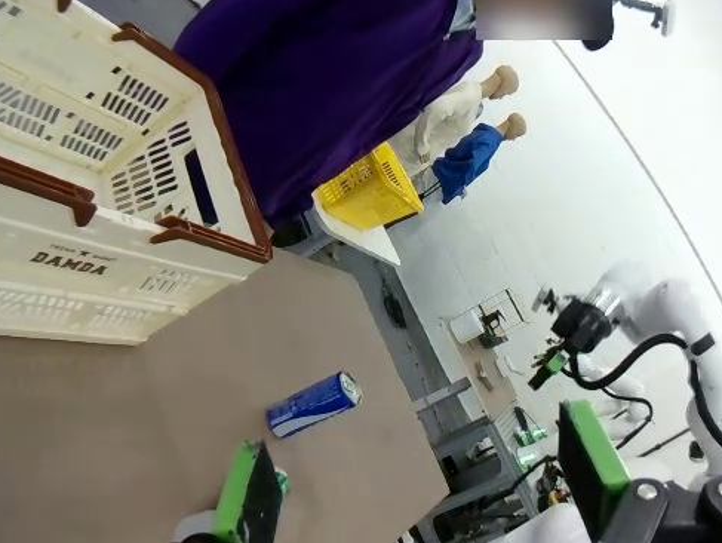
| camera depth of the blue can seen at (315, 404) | 0.66 m |
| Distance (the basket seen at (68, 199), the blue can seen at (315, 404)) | 0.44 m |
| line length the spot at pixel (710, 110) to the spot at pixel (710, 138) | 0.21 m |
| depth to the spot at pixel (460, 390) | 2.31 m |
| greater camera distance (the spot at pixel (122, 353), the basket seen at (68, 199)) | the spot at pixel (122, 353) |
